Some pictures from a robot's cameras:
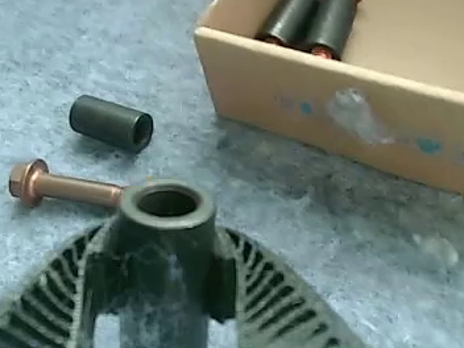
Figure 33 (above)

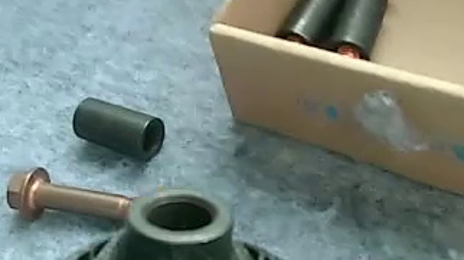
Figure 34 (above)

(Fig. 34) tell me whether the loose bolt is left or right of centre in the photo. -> left
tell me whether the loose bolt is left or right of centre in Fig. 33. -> left
